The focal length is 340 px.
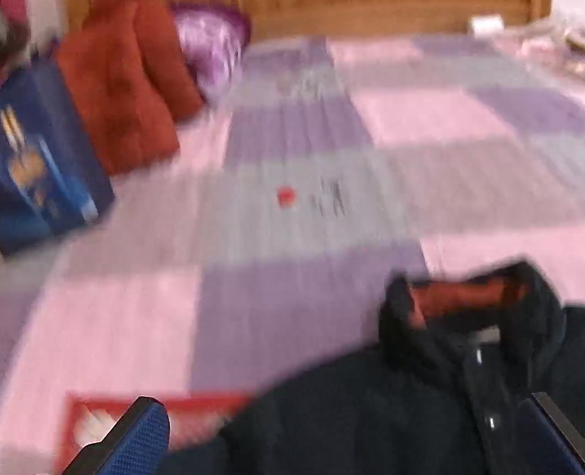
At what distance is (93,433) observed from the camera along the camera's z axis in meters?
0.286

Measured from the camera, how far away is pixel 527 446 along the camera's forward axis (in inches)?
2.83

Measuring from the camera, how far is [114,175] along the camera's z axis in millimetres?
608

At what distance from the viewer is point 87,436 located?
284 mm

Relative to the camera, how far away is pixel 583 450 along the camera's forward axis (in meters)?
0.050

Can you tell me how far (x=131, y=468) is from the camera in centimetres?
7.4

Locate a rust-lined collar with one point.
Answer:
[460,297]

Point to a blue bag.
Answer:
(24, 156)

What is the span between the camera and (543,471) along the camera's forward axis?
0.060 meters
